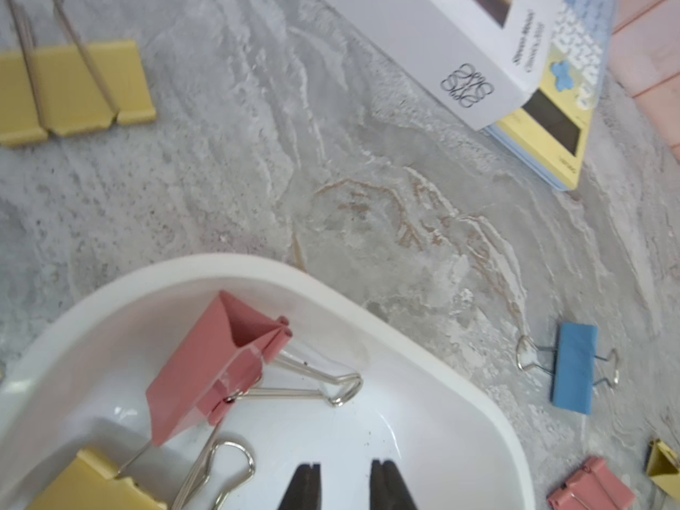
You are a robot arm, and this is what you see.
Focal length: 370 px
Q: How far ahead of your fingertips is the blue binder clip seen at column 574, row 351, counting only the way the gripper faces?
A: 0.11 m
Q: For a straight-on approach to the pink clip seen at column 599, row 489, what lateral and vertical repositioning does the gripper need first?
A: right by 0.15 m; down by 0.12 m
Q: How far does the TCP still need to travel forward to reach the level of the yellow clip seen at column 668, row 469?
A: 0.11 m
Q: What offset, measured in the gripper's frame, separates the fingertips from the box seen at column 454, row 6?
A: right by 0.05 m; up by 0.11 m; forward by 0.13 m
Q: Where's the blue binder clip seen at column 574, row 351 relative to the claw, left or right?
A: right
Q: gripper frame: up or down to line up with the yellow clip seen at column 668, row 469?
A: down
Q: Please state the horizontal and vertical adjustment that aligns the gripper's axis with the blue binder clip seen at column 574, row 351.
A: right by 0.14 m; down by 0.05 m
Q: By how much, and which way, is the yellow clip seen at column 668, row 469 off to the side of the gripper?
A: right by 0.23 m
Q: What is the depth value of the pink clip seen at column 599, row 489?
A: 0.22 m
